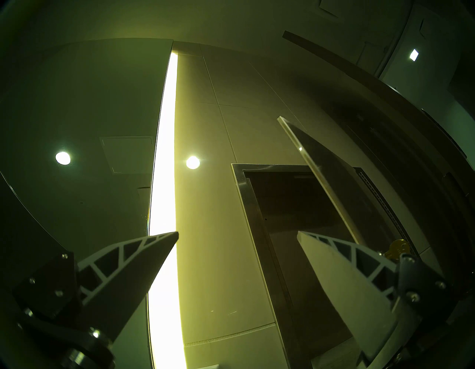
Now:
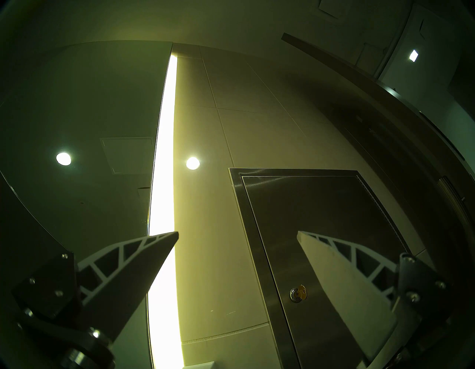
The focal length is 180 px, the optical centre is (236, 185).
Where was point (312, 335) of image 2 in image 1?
[320, 335]
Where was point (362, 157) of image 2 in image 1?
[365, 154]
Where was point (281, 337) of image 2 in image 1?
[288, 338]
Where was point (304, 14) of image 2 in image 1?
[305, 12]
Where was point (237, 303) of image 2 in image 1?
[242, 303]
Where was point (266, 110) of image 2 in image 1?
[268, 108]
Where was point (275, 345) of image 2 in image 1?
[282, 346]
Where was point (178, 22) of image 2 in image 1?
[178, 20]
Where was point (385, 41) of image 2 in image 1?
[385, 40]
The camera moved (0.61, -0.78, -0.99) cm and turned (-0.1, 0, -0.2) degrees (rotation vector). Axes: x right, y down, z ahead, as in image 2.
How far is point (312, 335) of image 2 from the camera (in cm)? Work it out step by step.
Same point in image 1: (320, 335)
Lens distortion: too large to triangulate
Estimated depth ~ 22.9 cm
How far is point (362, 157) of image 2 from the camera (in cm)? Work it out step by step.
Same point in image 1: (365, 154)
Lens distortion: too large to triangulate
Estimated depth ~ 64.0 cm
